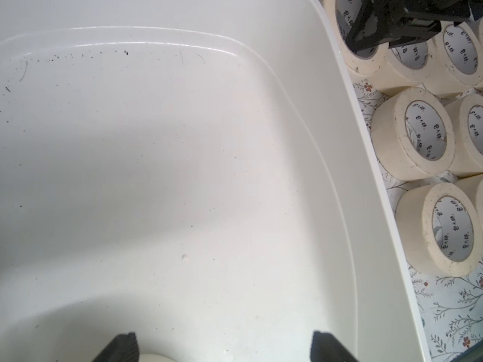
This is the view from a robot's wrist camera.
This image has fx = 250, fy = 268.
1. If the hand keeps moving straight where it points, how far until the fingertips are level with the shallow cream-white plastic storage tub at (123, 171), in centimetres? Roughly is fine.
The shallow cream-white plastic storage tub at (123, 171) is 16 centimetres ahead.
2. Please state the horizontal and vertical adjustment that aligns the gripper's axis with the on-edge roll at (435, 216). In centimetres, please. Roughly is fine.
The sideways and vertical offset from the gripper's axis to the on-edge roll at (435, 216) is 28 centimetres right and 7 centimetres down.
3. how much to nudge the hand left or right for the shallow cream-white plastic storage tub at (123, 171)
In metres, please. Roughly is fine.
0.09 metres left, roughly.
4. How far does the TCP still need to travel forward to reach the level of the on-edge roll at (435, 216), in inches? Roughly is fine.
About 9 inches along the axis.
